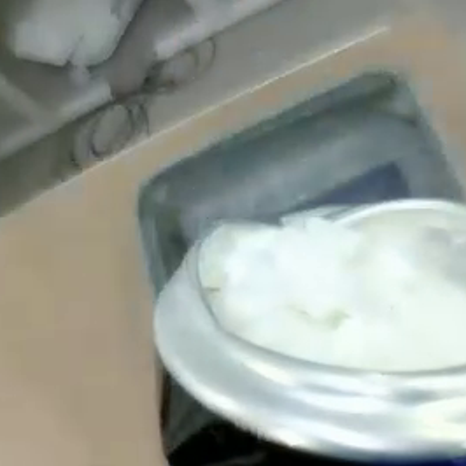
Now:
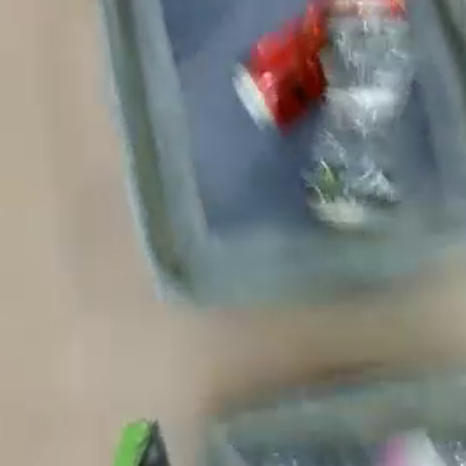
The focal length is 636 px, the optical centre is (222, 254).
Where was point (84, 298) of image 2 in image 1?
out of view
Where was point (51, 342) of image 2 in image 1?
out of view
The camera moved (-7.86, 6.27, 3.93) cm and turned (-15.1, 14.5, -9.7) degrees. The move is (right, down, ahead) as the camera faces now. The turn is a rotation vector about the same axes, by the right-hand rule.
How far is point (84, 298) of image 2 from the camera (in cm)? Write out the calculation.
Match in image 1: out of view, so can't triangulate
Depth by eye ≈ 44.1 cm
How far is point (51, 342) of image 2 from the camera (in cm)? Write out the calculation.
Match in image 1: out of view, so can't triangulate
Depth by eye ≈ 44.2 cm
